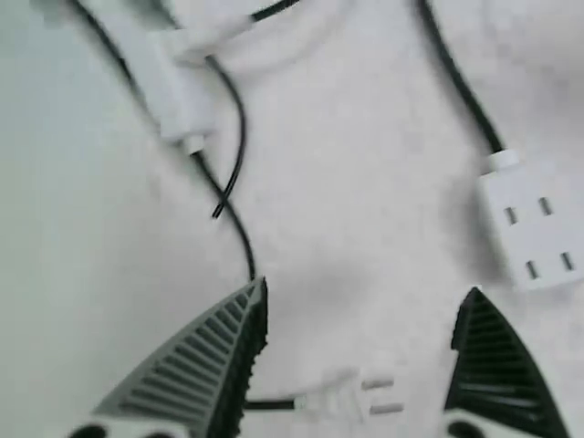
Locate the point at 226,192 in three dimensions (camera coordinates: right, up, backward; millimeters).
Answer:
(-28, 11, -202)

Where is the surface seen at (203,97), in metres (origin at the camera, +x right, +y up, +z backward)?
(-0.039, 0.057, -0.200)

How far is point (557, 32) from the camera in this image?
0.521ft

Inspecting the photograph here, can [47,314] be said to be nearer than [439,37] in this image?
No

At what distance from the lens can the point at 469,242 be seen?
0.178 m

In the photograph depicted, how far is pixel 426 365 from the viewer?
18.6 cm

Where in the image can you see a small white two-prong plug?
[351, 397]

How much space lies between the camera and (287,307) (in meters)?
0.201

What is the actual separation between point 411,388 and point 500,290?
6.0 centimetres

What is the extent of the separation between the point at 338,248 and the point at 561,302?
93 millimetres

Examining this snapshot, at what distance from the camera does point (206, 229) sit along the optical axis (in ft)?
0.683

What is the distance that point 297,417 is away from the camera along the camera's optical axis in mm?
207

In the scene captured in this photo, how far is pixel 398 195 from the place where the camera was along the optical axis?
7.25 inches

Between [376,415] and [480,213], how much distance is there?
0.348ft

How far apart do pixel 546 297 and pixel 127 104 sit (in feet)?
0.706

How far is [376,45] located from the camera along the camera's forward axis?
0.179 metres
